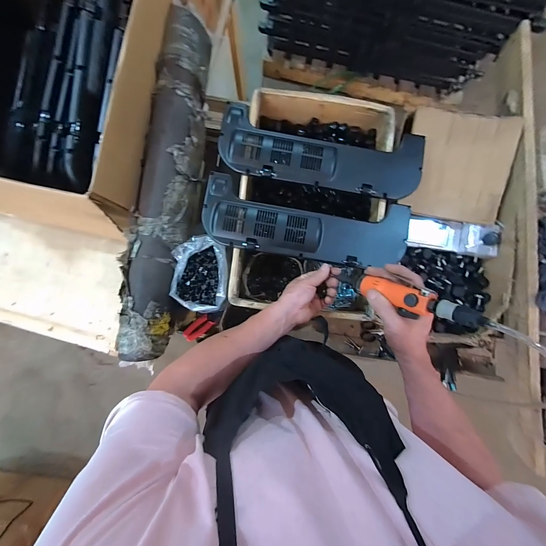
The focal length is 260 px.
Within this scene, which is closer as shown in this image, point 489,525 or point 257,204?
point 489,525

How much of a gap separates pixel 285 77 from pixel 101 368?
6.302 feet

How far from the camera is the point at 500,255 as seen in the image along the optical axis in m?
0.698

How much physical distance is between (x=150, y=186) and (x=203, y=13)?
51.9 centimetres

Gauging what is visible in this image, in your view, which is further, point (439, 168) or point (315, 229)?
point (439, 168)

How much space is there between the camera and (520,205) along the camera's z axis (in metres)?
0.658

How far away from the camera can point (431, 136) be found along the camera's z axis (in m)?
0.673

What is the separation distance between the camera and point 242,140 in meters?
0.606

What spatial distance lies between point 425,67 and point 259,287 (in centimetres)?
161.1

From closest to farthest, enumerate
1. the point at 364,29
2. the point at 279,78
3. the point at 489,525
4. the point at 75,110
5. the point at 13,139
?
the point at 489,525
the point at 75,110
the point at 13,139
the point at 364,29
the point at 279,78

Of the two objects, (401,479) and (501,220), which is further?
(501,220)

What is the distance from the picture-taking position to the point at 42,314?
2.613ft

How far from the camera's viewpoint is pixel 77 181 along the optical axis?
0.555 metres

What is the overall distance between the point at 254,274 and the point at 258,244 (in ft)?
0.581

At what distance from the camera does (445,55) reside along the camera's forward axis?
1364 millimetres

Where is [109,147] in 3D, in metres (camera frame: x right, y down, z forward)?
(-0.336, -0.258, 0.539)

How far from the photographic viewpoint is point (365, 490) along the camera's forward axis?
250mm

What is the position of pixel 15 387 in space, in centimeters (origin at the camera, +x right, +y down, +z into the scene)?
(-141.4, 63.1, 144.3)

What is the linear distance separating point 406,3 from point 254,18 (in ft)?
3.435

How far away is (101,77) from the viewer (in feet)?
1.798

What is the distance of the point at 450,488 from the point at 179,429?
28.8 cm

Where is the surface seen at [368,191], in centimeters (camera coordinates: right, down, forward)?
(22.3, -19.0, 61.3)

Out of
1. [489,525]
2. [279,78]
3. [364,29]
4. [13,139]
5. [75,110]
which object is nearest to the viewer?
[489,525]
